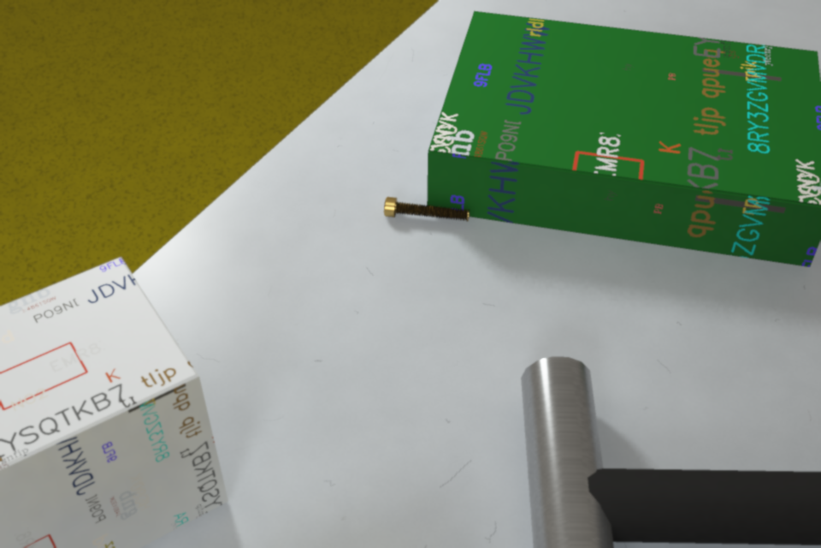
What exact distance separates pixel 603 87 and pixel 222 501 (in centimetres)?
26.2

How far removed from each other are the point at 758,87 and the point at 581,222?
112 mm

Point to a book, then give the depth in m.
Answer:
[634, 137], 0.461 m

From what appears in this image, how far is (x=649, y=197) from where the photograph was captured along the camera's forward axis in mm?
446

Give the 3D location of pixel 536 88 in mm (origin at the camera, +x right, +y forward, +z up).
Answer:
(60, 487, 88)

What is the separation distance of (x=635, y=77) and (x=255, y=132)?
56.26 inches

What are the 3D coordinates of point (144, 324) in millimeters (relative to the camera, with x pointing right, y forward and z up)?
(-86, 332, -16)

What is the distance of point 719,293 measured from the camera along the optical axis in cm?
44.3

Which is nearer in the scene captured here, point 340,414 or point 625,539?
point 625,539

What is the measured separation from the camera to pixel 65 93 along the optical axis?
194.1 cm

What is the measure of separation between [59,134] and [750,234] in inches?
63.99

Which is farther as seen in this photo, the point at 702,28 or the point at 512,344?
the point at 702,28

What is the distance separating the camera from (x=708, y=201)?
0.440m

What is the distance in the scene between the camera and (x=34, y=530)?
0.319m

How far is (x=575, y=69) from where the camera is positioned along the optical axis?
1.634ft

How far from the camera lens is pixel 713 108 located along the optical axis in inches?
18.75

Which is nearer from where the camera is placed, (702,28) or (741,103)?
(741,103)

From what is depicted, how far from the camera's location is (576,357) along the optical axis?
16.44 inches
